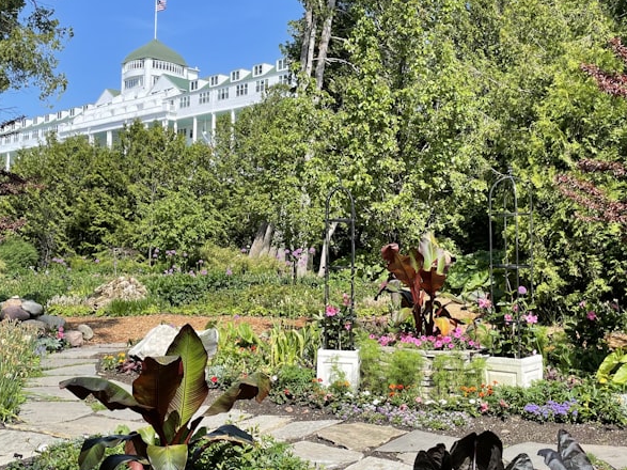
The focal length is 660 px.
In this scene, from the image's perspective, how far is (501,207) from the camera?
1178 centimetres

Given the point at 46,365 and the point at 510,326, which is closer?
the point at 510,326

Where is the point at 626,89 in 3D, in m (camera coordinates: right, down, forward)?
(2.98, -1.39, 6.37)

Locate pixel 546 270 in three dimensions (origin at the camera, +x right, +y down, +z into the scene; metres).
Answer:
(3.17, 0.49, 9.02)

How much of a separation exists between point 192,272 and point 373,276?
6959mm

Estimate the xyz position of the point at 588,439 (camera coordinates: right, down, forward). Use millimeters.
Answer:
(1870, 1396, 4492)

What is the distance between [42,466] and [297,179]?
10569 millimetres

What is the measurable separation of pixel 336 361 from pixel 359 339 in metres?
0.68

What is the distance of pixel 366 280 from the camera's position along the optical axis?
1359 centimetres

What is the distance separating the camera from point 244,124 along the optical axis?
76.4 feet

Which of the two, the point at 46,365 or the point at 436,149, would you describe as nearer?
the point at 46,365

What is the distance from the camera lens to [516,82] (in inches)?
481

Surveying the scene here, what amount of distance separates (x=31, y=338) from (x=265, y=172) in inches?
550

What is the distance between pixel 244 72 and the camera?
45.9 metres

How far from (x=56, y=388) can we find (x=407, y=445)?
358cm

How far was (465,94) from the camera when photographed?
11.7 m

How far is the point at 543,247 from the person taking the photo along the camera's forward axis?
30.2ft

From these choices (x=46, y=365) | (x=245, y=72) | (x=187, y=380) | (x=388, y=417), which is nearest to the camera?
(x=187, y=380)

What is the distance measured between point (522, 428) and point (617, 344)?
3.58 metres

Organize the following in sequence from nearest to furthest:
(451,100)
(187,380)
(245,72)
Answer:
(187,380) < (451,100) < (245,72)

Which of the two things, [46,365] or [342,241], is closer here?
[46,365]

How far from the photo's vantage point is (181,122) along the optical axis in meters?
49.0

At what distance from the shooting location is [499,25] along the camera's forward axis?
56.0ft
